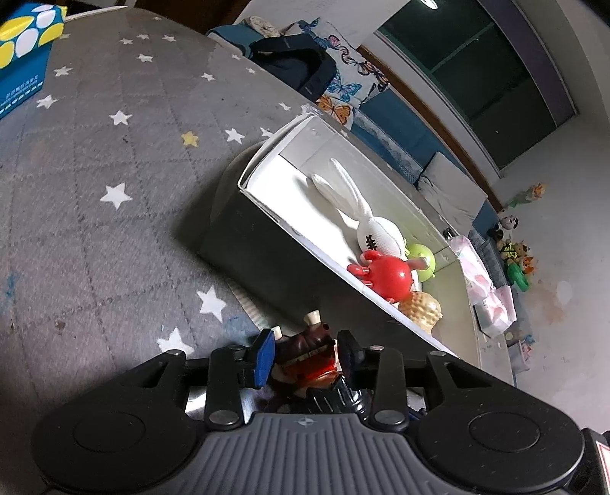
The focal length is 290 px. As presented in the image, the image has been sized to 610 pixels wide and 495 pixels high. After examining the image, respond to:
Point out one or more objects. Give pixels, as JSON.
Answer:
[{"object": "blue box", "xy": [23, 57]}]

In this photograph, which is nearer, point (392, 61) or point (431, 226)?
point (431, 226)

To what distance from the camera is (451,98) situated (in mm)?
1970

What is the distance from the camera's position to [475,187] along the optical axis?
69.16 inches

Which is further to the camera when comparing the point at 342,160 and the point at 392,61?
the point at 392,61

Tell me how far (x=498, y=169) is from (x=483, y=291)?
8.762 ft

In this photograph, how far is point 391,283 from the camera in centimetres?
24.7

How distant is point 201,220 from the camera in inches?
7.69

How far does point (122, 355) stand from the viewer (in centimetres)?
11.8

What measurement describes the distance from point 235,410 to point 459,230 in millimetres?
2120

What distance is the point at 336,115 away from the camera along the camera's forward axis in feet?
4.23

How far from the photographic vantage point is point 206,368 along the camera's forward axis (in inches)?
3.47

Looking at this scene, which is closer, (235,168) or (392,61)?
(235,168)

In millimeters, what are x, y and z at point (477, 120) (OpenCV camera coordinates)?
(1611, -1377, 2047)

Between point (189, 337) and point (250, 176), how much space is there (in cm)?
9.8

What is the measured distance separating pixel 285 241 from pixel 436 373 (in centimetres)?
9.7

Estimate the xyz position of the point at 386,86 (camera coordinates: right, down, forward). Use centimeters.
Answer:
(46.3, -105.4, 136.1)

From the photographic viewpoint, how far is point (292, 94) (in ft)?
1.45
